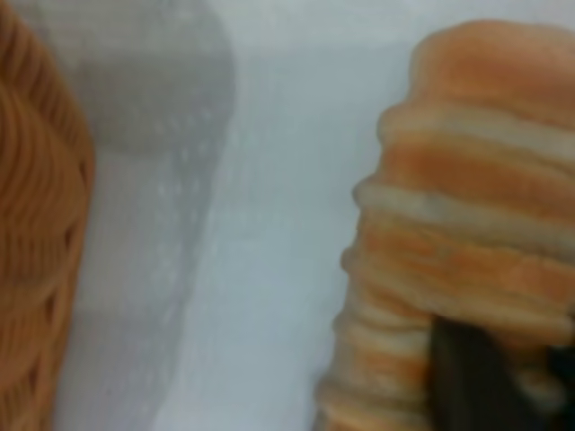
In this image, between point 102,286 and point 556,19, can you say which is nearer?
point 556,19

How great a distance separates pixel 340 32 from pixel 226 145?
4.2 cm

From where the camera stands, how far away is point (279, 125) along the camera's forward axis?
0.15m

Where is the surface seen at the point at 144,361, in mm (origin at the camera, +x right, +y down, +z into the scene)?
(-40, 40, 157)

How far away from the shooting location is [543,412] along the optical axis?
0.292 ft

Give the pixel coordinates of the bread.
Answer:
(467, 207)

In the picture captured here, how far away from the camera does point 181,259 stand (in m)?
0.15

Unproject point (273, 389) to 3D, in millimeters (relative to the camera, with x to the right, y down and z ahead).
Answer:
(-2, 46, 149)

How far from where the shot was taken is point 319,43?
14.5 cm

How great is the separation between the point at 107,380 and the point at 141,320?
0.02m

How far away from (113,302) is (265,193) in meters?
0.06

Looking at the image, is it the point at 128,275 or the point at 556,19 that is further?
the point at 128,275

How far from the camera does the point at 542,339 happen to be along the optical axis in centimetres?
10.1

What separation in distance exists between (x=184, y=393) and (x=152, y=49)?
9.5 cm

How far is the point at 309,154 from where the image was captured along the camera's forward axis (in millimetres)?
146

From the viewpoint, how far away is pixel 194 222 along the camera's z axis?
151 millimetres

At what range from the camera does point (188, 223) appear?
0.496 feet
